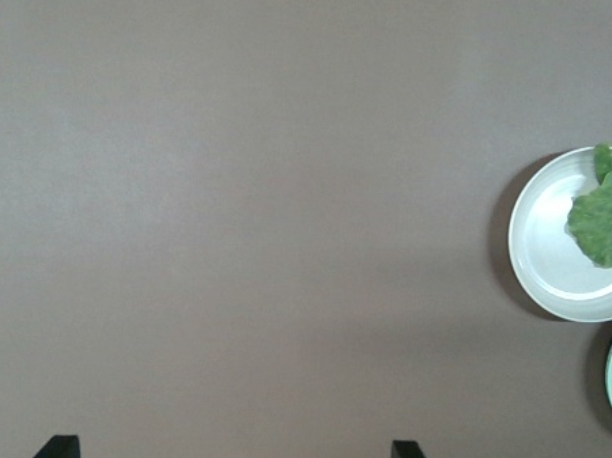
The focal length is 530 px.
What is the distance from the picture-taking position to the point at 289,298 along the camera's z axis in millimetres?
613

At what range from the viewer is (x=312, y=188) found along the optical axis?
0.611m

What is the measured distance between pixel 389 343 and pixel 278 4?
406 millimetres

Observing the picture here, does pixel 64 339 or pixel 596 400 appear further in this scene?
pixel 596 400

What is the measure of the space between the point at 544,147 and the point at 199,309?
1.442ft

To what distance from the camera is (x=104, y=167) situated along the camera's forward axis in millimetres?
593

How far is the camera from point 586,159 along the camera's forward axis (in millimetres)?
615

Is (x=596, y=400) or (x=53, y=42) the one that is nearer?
(x=53, y=42)

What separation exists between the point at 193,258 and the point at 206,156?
0.118 meters

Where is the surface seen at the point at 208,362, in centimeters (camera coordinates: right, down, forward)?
(-11.6, 15.8, 60.9)

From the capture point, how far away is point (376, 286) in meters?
0.621

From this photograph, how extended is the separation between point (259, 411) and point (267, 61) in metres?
0.405

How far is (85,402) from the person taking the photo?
1.968 feet

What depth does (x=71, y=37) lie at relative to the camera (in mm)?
586

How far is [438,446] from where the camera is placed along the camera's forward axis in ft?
2.075

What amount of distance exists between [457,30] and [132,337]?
511 mm

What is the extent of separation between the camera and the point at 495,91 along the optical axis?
623mm

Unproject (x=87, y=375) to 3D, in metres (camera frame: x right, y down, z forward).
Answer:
(-0.260, 0.175, 0.599)

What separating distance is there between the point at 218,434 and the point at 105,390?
0.476 feet

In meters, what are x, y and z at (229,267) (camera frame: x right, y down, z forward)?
(-0.090, 0.045, 0.607)
